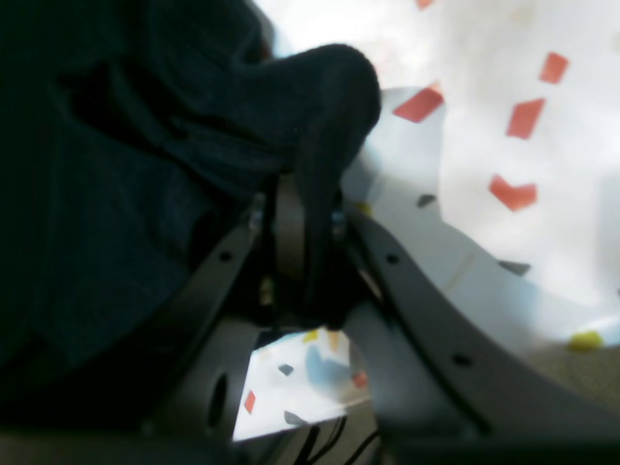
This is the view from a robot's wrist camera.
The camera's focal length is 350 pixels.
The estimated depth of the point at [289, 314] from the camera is 9.9 cm.
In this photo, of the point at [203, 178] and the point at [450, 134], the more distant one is the point at [203, 178].
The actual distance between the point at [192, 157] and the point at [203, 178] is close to 0.9 cm.
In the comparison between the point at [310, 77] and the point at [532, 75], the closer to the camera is the point at [532, 75].
